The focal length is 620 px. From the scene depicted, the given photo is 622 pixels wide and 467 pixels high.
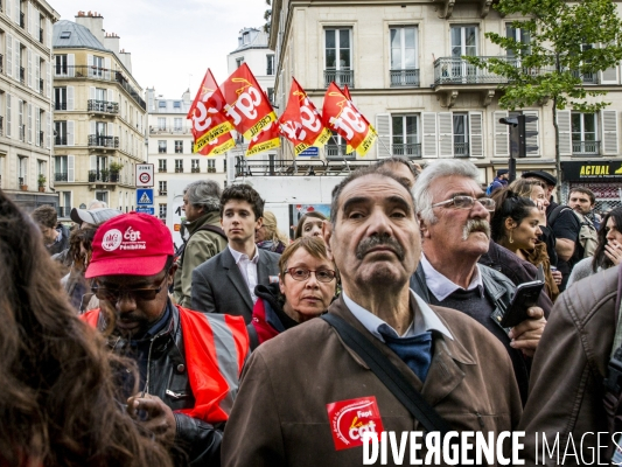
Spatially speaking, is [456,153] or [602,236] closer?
[602,236]

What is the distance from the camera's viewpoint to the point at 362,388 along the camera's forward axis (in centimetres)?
200

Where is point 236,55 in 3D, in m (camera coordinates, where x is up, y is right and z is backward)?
(21.72, -9.11, -75.33)

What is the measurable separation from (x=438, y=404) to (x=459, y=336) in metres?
0.37

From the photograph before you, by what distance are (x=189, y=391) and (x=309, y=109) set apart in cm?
1142

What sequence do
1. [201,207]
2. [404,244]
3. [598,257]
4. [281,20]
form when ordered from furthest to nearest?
1. [281,20]
2. [201,207]
3. [598,257]
4. [404,244]

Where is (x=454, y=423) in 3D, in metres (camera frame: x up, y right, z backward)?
(-0.62, 0.47, -2.02)

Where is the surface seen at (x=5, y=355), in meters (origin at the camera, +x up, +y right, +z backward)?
(-0.22, -0.55, -1.12)

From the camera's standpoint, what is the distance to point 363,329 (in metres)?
2.17

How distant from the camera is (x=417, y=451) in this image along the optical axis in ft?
6.39

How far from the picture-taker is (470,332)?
238cm

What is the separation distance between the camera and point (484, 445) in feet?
6.72

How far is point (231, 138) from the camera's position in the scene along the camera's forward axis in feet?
38.6

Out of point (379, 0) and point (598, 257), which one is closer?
point (598, 257)

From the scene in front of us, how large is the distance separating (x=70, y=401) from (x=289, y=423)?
93 centimetres

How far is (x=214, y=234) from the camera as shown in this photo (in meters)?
5.94

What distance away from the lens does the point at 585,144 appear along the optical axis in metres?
25.9

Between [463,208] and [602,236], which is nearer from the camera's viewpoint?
[463,208]

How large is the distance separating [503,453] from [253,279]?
3141 millimetres

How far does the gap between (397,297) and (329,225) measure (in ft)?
1.79

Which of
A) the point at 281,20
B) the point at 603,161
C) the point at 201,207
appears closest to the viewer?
the point at 201,207

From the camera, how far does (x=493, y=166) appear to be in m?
25.5

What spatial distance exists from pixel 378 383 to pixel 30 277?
3.87 feet
